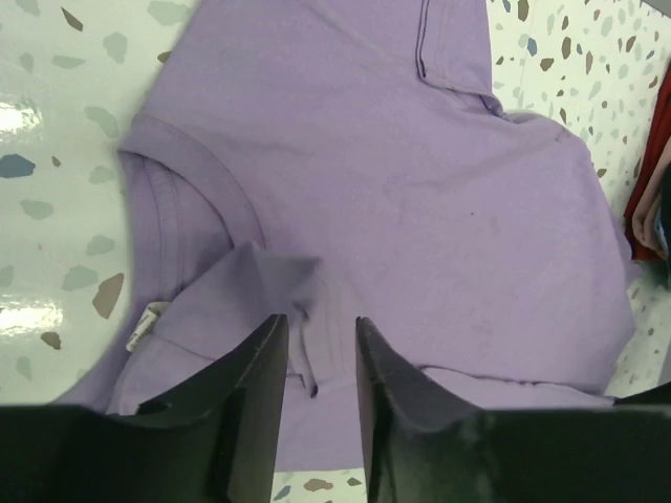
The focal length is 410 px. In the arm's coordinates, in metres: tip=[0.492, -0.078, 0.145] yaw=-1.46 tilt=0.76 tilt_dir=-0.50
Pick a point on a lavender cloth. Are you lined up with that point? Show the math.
Lavender cloth: at (329, 168)
Going straight down, the gripper lands at: (227, 250)
Gap right in the picture ≈ 0.073 m
Gap up in the picture ≈ 0.050 m
Picture right, in the arm's axes = (cos(yaw), sin(yaw)) = (cos(-1.46), sin(-1.46)) = (0.111, -0.994)
Picture up, in the arm's axes = (-sin(yaw), cos(yaw)) = (0.994, 0.111)
Move = gap right × picture right + gap up × picture up = 0.073 × (0.111, -0.994) + 0.050 × (0.994, 0.111) = (0.058, -0.067) m
Target = tip + move = (0.492, -0.078) + (0.058, -0.067) = (0.550, -0.145) m
Distance to move = √(0.058² + (-0.067)²) = 0.089 m
Lined up (within 0.02 m)? 0.089 ≥ 0.02, so no
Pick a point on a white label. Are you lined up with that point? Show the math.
White label: at (154, 309)
Going straight down, the gripper lands at: (227, 250)
Gap right in the picture ≈ -0.046 m
Gap up in the picture ≈ -0.031 m
Picture right, in the arm's axes = (cos(yaw), sin(yaw)) = (cos(-1.46), sin(-1.46)) = (0.111, -0.994)
Picture up, in the arm's axes = (-sin(yaw), cos(yaw)) = (0.994, 0.111)
Move = gap right × picture right + gap up × picture up = -0.046 × (0.111, -0.994) + (-0.031) × (0.994, 0.111) = (-0.036, 0.042) m
Target = tip + move = (0.492, -0.078) + (-0.036, 0.042) = (0.456, -0.036) m
Distance to move = √((-0.036)² + 0.042²) = 0.055 m
Lined up (within 0.02 m)? 0.055 ≥ 0.02, so no
